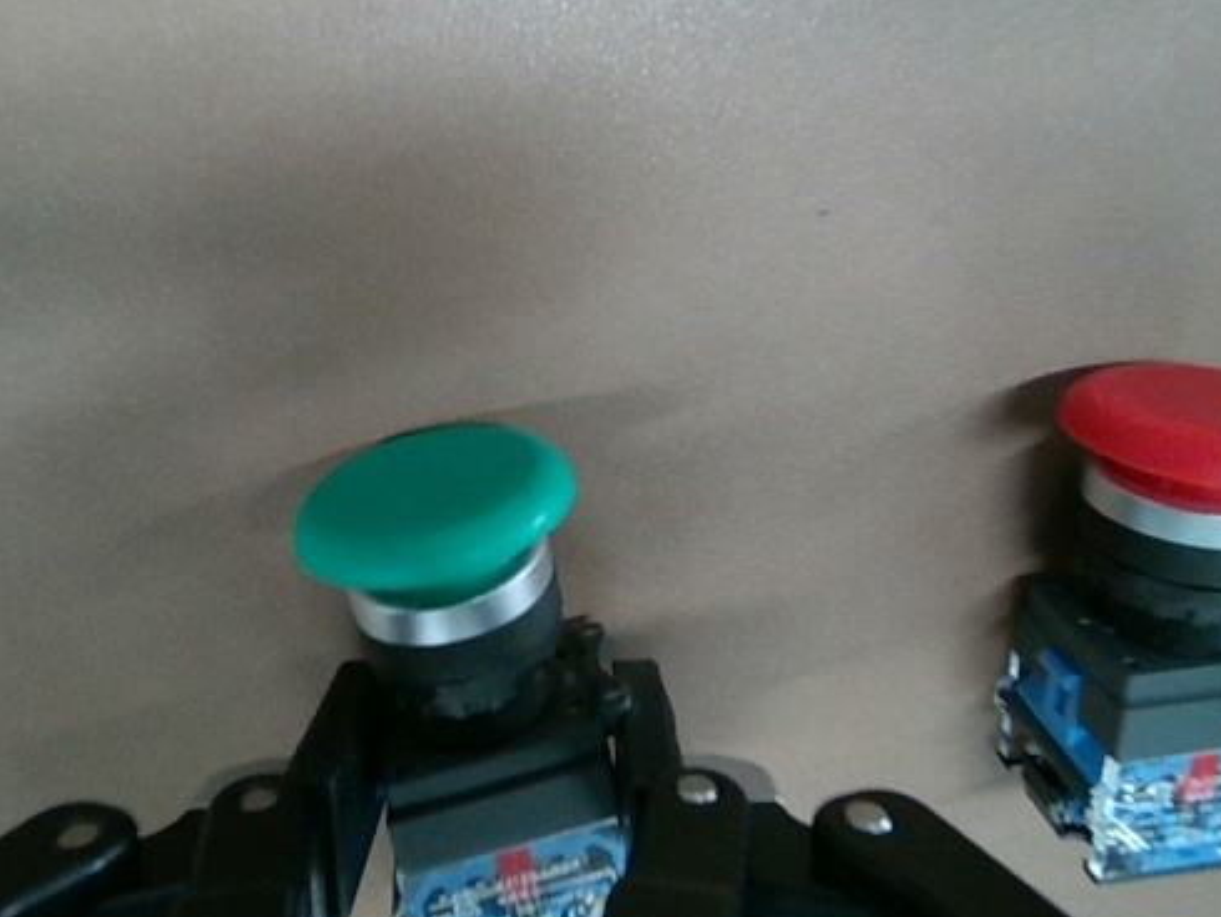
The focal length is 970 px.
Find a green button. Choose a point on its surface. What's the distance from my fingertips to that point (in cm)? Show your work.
Where the fingertips would meet: at (498, 711), depth ≈ 16.4 cm
Green button: at (424, 519), depth ≈ 12.5 cm
Forward = object depth - fingertip depth = 12.5 - 16.4 = -3.9 cm
Right of the fingertips ≈ -0.7 cm
Down from the fingertips ≈ -3.9 cm
Distance = sqrt(forward^2 + right^2 + down^2) = sqrt((-3.9)^2 + (-0.7)^2 + (-3.9)^2) = 5.6 cm
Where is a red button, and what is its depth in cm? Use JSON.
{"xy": [1194, 437], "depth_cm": 13.3}
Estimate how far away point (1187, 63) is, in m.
0.143
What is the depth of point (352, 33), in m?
0.128
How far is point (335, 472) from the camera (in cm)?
13.8
